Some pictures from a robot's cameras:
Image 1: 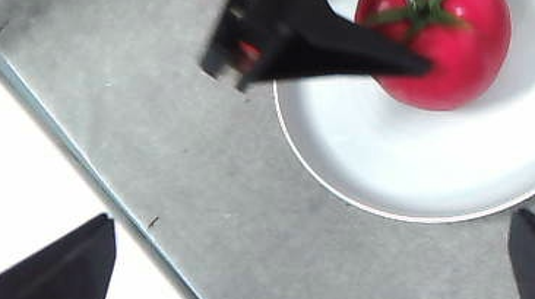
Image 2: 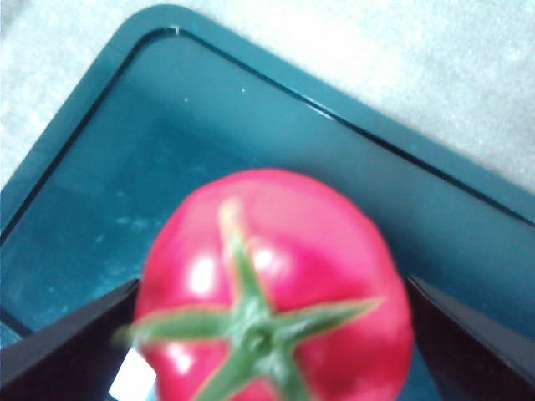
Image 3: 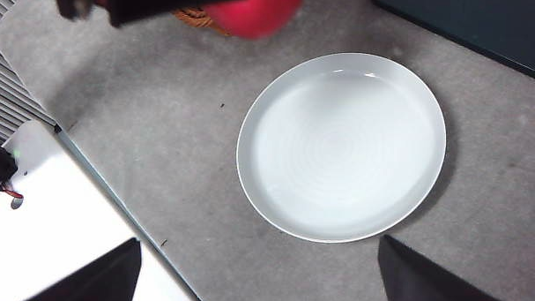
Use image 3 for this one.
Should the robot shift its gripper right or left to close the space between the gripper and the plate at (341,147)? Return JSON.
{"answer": "right"}
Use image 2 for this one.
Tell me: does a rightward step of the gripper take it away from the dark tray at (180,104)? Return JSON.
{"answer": true}
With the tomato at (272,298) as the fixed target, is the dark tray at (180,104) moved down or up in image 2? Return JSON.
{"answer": "down"}
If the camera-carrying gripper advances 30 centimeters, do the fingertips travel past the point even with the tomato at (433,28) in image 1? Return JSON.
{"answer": true}
